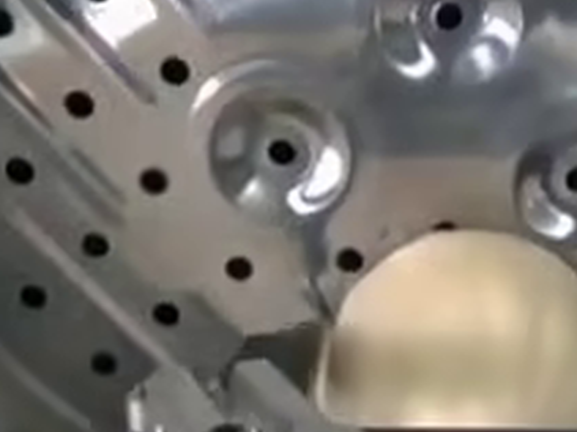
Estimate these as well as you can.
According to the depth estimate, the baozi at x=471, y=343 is 229 millimeters from the camera.
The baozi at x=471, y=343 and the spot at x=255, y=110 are 80 millimeters apart.
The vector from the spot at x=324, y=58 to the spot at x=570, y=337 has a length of 97 millimeters.
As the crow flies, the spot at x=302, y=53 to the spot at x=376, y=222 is 47 millimeters.
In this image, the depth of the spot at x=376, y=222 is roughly 227 millimeters.
